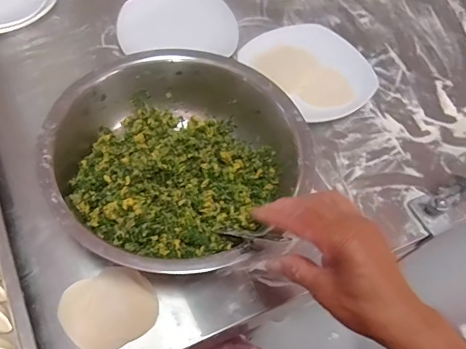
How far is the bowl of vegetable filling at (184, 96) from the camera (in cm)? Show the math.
Edge pixels: (38, 160), (314, 162)
Real size ≈ 31.8 cm
Size in the image = √((314 - 38)² + (162 - 160)²) = 276 px
Focal length ≈ 400 px
Depth = focal length · real size / size in the image = 400 · 31.8 / 276 = 46.1 cm
